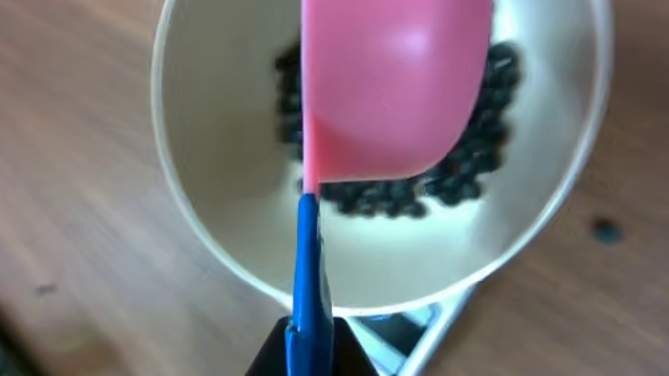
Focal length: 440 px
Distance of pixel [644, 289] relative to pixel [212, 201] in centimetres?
20.1 centimeters.
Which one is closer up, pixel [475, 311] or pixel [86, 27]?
Pixel [475, 311].
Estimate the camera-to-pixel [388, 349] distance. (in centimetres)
24.2 centimeters.
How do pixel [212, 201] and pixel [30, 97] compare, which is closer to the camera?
Pixel [212, 201].
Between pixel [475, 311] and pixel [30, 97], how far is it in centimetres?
43.9 centimeters.
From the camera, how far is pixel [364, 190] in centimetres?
21.1 centimeters.
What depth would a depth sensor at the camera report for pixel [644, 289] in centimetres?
20.4 centimeters.
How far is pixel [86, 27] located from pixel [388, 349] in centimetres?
35.5 centimeters.
